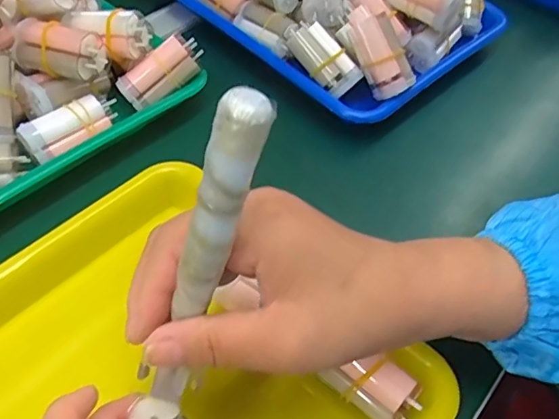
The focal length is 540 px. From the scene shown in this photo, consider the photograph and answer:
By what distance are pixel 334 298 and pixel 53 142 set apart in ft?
0.878

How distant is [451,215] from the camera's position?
47.7 cm

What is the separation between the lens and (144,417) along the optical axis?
0.242 meters

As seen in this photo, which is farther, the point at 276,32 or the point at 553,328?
the point at 276,32

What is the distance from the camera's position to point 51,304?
14.38 inches

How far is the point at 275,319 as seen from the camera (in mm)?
211

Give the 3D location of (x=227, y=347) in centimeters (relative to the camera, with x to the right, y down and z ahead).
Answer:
(-2.0, 5.5, 21.2)

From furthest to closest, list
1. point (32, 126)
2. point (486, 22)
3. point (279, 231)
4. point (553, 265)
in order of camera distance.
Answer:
point (486, 22)
point (32, 126)
point (553, 265)
point (279, 231)

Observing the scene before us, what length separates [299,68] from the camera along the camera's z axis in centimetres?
46.3

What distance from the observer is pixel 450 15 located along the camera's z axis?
48.4cm

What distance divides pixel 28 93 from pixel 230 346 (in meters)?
0.286

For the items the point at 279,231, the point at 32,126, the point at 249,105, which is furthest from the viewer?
the point at 32,126

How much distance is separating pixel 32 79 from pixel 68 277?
15.3 centimetres

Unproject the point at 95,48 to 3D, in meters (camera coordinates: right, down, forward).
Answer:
(-0.133, -0.116, 0.389)

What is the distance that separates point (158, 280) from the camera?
220mm

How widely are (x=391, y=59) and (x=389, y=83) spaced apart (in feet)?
0.064

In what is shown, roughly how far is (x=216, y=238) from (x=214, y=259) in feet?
0.039

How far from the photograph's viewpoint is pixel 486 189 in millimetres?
459

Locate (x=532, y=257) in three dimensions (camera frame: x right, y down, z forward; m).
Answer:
(0.123, 0.023, 0.261)

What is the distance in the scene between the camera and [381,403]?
0.961 ft

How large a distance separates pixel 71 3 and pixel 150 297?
27.9 centimetres

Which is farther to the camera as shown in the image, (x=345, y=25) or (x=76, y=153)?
(x=345, y=25)

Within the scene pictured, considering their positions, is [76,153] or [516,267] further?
[76,153]
